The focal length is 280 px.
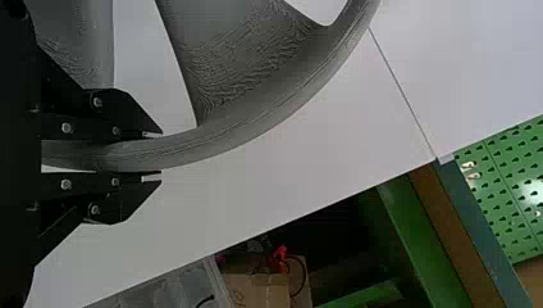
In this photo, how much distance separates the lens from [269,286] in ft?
2.289

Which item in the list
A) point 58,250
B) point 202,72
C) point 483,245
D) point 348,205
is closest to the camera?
point 202,72

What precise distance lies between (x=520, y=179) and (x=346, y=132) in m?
1.151

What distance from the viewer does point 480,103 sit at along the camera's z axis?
1.176ft

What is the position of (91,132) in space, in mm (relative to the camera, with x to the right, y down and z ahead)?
(-70, -9, 107)

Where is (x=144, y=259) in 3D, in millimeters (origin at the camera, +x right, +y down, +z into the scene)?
(-201, 161, 429)

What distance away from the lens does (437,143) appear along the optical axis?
365mm

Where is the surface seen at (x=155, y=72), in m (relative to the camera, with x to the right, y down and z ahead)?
(-0.191, -0.136, 0.447)

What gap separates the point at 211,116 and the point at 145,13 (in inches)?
17.00

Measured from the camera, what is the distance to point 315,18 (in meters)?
0.401

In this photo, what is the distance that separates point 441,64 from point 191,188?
394 millimetres

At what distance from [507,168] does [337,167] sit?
1.129 meters

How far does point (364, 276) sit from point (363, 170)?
100.0cm

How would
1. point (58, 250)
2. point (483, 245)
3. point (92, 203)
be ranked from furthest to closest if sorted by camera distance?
1. point (58, 250)
2. point (483, 245)
3. point (92, 203)

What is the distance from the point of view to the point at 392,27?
15.11 inches

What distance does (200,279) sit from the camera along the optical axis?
28.16 inches

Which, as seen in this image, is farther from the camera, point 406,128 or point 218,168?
point 218,168

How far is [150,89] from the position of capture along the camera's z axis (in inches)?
17.59

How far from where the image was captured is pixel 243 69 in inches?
5.62

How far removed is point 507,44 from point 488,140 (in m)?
0.970

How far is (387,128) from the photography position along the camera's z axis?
0.376 metres

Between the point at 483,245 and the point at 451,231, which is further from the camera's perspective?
the point at 451,231
